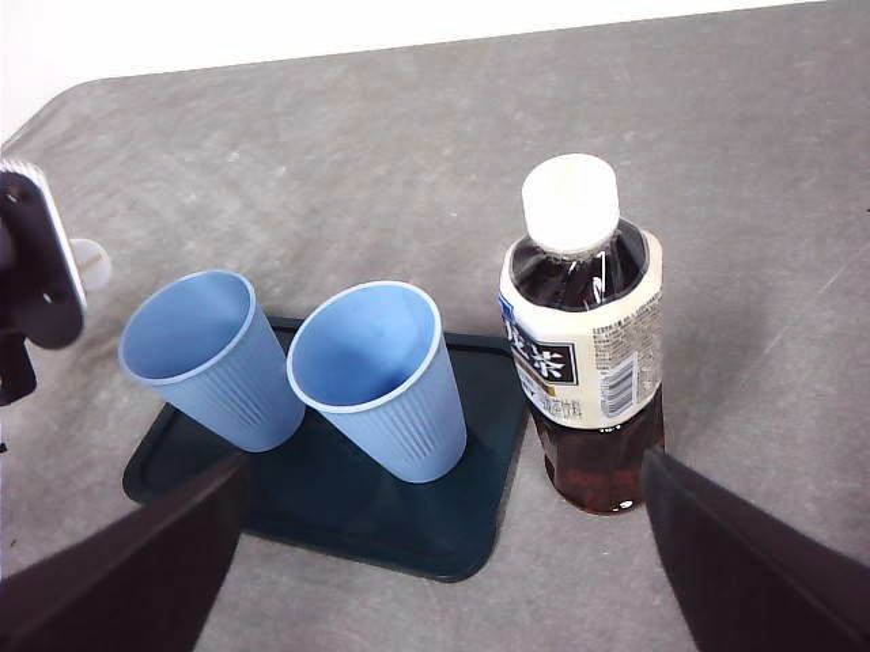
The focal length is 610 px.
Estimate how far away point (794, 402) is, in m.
0.350
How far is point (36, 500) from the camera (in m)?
0.444
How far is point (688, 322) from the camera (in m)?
0.399
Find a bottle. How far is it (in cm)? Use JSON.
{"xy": [581, 279], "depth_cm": 21.0}
